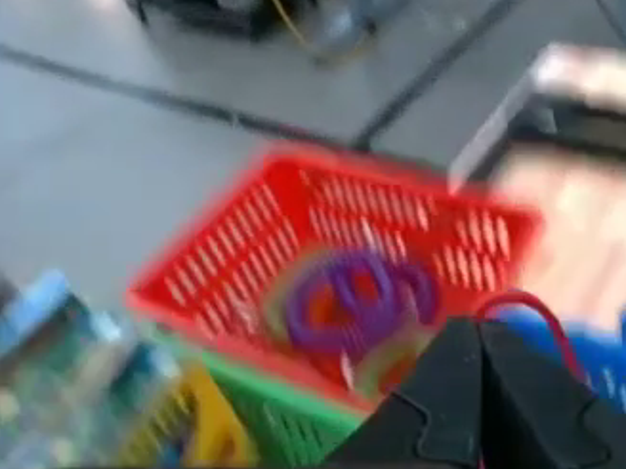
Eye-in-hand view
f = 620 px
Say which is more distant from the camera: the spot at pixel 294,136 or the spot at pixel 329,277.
The spot at pixel 294,136.
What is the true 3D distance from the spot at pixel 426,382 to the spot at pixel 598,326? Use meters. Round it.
~0.4 m.
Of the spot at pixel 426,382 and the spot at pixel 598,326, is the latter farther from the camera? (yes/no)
Yes.
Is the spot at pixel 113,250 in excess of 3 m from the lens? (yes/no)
No.
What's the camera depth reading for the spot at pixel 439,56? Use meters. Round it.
~2.4 m.
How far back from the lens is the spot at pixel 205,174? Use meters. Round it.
~2.2 m.
